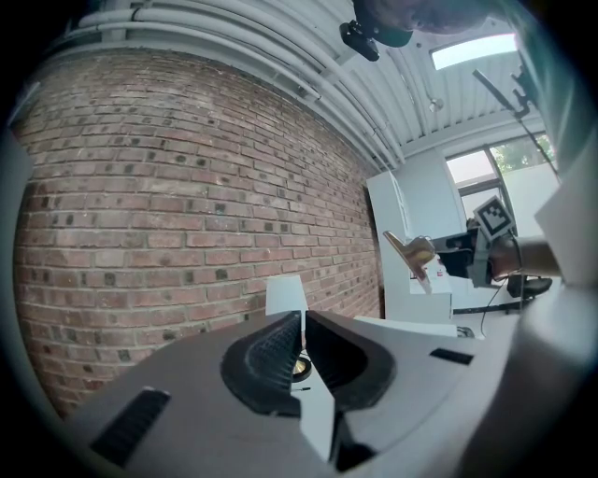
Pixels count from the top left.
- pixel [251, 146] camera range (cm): 58.9
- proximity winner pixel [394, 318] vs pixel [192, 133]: pixel [192, 133]
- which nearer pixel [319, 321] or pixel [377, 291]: pixel [319, 321]
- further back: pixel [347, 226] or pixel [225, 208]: pixel [347, 226]
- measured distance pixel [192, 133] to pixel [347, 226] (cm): 104.5
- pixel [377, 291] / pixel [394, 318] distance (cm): 32.3
